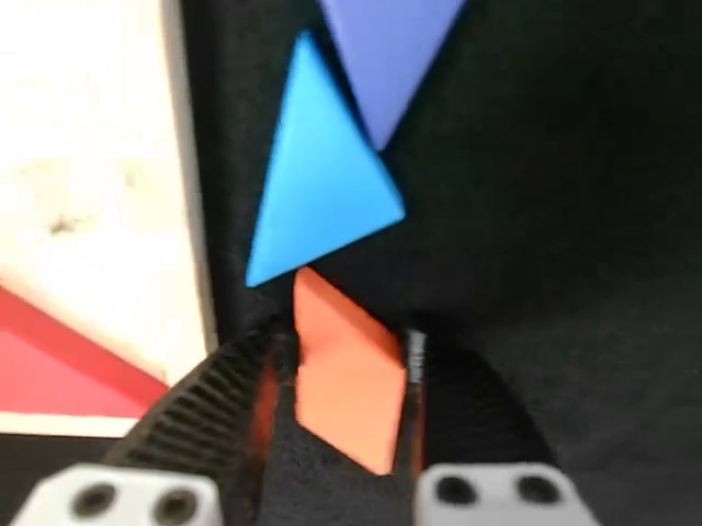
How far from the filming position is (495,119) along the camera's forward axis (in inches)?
3.22

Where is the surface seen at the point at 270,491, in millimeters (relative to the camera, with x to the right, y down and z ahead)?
(-23, 74, 157)

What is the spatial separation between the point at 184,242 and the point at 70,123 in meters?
0.027

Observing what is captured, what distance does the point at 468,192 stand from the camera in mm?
90

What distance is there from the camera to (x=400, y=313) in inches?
4.28

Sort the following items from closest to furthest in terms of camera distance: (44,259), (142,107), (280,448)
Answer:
1. (142,107)
2. (44,259)
3. (280,448)

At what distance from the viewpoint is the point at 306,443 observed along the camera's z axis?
140 mm

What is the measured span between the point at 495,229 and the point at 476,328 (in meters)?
0.026

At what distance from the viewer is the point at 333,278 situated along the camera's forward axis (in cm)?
10.3

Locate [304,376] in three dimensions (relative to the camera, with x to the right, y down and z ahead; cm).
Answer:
(-0.9, 2.8, 11.7)

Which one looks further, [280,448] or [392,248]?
[280,448]

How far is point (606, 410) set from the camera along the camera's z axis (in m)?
0.127

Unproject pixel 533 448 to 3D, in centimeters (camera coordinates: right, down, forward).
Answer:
(3.1, 3.2, 8.3)

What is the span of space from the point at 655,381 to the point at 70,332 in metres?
0.136

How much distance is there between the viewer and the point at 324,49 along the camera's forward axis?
0.075 metres

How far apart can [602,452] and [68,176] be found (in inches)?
5.78

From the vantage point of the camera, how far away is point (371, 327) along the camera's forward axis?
0.354 feet

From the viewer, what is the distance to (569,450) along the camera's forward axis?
0.138 m

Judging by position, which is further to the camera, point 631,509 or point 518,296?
point 631,509

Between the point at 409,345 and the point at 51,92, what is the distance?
8.2cm

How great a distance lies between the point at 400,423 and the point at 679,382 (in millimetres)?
69

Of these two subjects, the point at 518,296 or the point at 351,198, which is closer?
the point at 351,198

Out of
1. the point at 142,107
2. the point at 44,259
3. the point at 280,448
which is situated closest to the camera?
the point at 142,107
